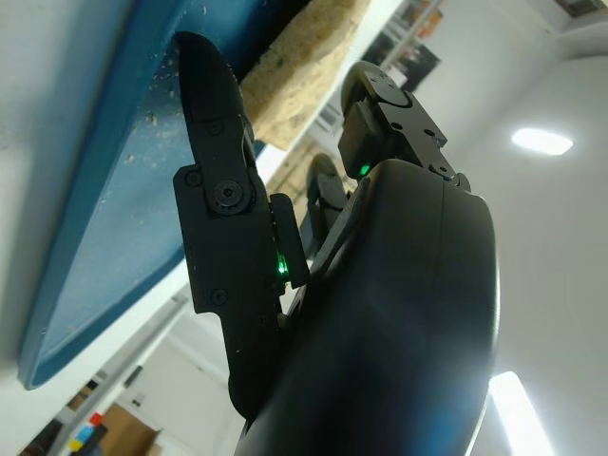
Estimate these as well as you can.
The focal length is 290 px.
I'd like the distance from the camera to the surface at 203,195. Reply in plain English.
It's 7.7 cm away.
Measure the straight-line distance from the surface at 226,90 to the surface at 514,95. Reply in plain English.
They're about 477.6 cm apart.
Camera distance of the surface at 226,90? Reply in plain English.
8.1 cm.
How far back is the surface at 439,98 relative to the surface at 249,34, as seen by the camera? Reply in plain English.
I'd say 340.2 cm.
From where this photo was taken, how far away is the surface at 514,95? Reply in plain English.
I'd say 359.6 cm.
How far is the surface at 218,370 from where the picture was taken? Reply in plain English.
324.4 cm.
